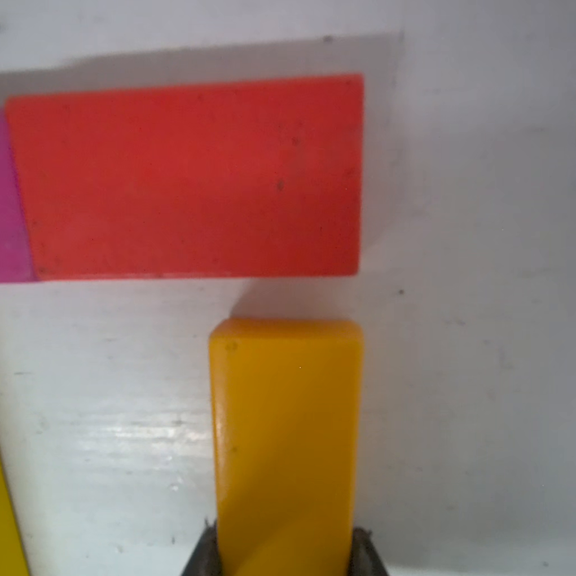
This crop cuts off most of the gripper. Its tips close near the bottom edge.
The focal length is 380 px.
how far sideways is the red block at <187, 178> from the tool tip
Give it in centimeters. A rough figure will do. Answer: Close to 2 centimeters left.
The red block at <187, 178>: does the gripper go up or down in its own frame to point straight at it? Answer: Go up.
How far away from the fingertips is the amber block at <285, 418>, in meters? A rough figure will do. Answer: 0.04 meters from the fingertips.
